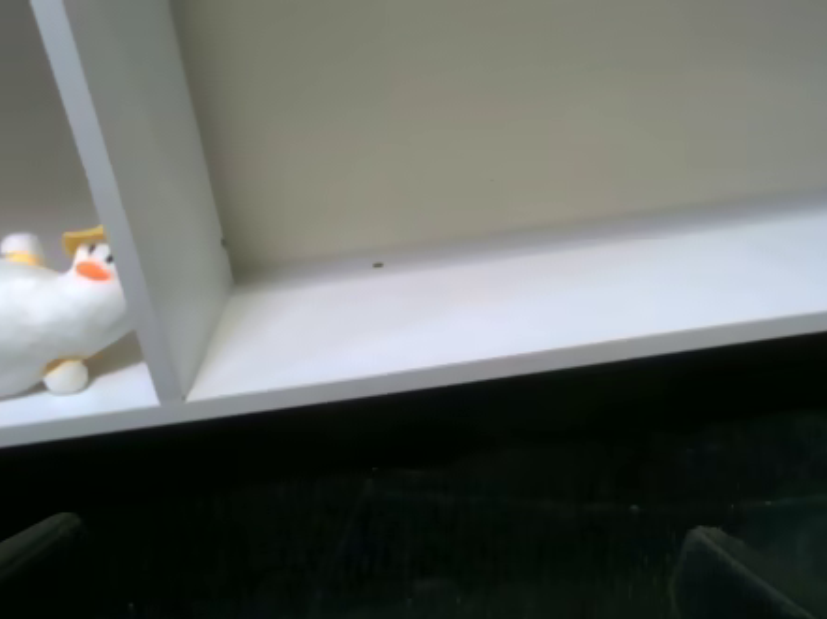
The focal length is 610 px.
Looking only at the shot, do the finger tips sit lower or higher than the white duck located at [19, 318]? Lower.
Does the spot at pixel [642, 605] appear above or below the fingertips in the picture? Below.
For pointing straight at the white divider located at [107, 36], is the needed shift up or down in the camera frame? up
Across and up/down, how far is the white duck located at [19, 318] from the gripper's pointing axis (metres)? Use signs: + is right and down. (-0.192, 0.064)
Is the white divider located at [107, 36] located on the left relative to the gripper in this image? Yes.
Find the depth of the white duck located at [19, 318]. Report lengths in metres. 0.314
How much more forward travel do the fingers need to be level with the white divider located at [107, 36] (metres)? 0.238
